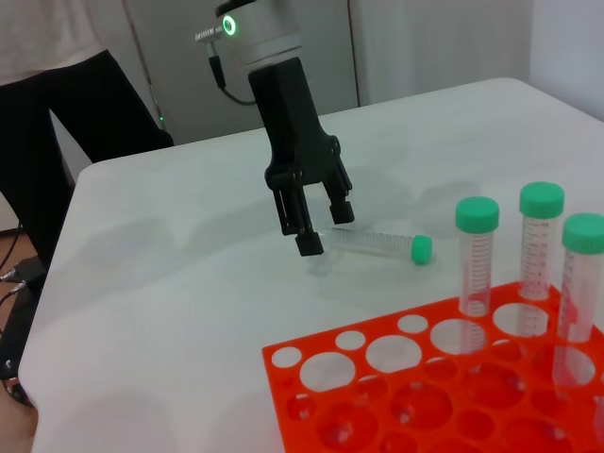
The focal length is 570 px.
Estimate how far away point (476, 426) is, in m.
0.276
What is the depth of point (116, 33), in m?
1.738
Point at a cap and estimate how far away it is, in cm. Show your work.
Location: (477, 216)
Edges: (456, 215), (498, 215)
Size in the image = 498 - 456 = 42 px
Actual size ≈ 2.1 cm
Depth = focal length · actual size / size in the image = 570 · 2.1 / 42 = 28.5 cm
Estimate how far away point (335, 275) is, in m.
0.480
